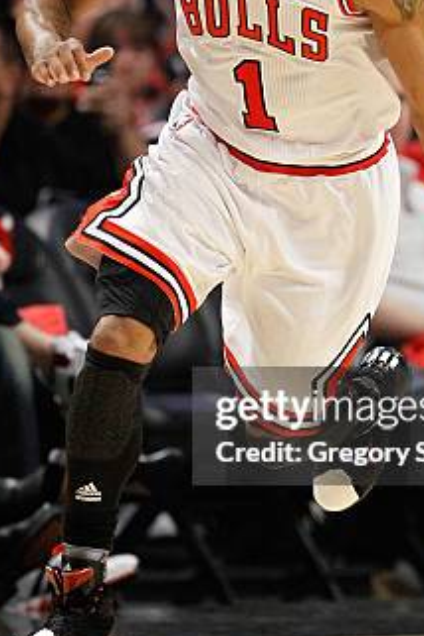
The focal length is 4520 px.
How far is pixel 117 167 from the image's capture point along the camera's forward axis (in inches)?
629

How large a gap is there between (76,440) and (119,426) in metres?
0.10

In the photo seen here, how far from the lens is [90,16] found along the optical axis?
690 inches

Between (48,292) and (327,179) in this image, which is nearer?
(327,179)

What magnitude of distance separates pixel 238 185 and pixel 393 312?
4.83 metres

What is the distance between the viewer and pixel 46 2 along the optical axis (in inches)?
416

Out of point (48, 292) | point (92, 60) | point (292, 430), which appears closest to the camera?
point (92, 60)

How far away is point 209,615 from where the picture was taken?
1318 centimetres

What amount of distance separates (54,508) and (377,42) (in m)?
2.47

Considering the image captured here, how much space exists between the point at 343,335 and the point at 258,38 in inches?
45.1

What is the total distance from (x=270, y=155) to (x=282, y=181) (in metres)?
0.07

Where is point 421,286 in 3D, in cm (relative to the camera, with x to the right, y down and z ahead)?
(72, -11, 1553)

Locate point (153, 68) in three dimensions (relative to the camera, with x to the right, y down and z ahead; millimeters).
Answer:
(-214, -913, 16537)

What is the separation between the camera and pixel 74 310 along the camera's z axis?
48.9 feet

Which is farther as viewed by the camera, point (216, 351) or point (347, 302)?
point (216, 351)

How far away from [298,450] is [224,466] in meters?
0.26

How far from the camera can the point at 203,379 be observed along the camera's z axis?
48.8 feet

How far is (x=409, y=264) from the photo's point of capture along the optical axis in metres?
15.6

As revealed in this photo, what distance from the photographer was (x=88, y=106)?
1636 cm

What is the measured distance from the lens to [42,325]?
14.0m

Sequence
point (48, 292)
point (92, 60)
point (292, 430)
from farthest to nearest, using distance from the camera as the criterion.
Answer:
point (48, 292), point (292, 430), point (92, 60)

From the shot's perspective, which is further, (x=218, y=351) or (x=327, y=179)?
(x=218, y=351)

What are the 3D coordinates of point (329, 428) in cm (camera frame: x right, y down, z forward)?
(30, 29, 1165)
